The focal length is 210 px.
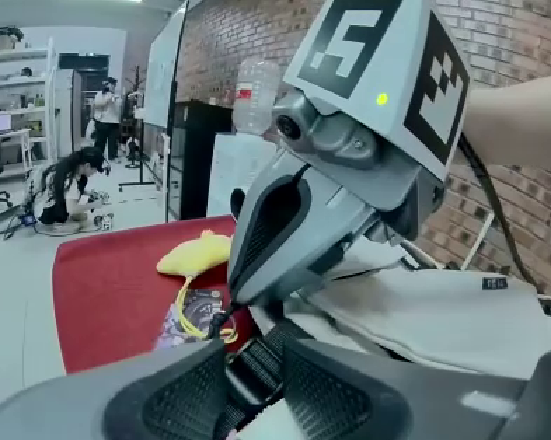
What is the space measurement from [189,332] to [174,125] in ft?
6.474

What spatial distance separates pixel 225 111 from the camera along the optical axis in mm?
1626

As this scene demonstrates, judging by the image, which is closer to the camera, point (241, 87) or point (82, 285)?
point (82, 285)

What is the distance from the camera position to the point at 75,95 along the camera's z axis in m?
2.905

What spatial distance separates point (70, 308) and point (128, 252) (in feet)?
0.327

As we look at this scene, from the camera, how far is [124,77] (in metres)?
2.966

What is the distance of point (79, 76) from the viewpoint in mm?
2848

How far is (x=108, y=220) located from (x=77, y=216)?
331 mm

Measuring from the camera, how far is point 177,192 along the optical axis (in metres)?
1.746

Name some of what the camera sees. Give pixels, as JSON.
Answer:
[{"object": "black strap", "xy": [250, 379]}]

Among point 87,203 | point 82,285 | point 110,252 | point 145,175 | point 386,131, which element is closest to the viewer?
point 386,131

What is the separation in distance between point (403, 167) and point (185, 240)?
0.269 meters

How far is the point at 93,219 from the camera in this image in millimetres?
1449

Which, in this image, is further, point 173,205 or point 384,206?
point 173,205

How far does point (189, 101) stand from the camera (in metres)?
1.447

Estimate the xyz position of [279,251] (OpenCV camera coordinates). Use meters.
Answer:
(0.003, 0.018, 0.122)

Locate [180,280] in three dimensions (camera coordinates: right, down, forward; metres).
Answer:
(-0.104, 0.066, 0.211)

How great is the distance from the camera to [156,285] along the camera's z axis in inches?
7.72
